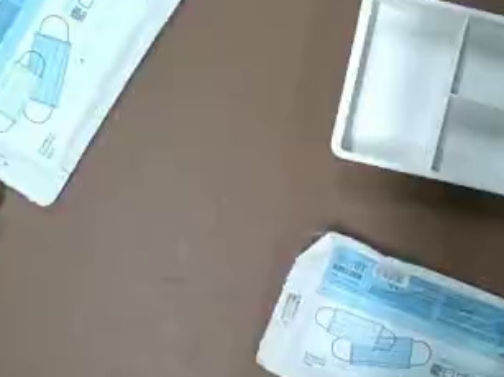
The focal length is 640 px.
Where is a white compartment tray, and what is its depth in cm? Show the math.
Position in the image: (465, 95)
Edge pixels: (459, 184), (501, 17)
Size in pixels = √((501 − 459)² + (184 − 17)²) = 172 px
Real size ≈ 14.4 cm
Depth = focal length × real size / size in pixels = 640 × 14.4 / 172 = 53.6 cm
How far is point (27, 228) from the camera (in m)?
0.576
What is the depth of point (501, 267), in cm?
59.7
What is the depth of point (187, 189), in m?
0.575
